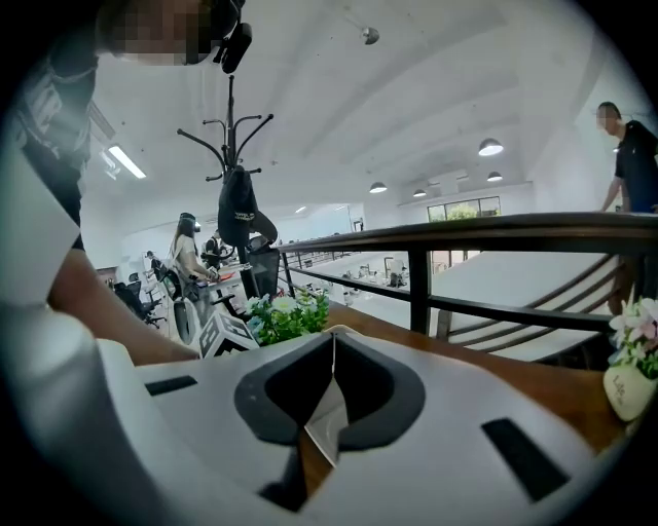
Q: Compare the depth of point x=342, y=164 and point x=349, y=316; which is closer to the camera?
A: Point x=349, y=316
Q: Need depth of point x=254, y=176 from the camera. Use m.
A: 3.34 metres
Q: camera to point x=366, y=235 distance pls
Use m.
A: 0.56 metres
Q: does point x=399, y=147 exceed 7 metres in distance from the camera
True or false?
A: False
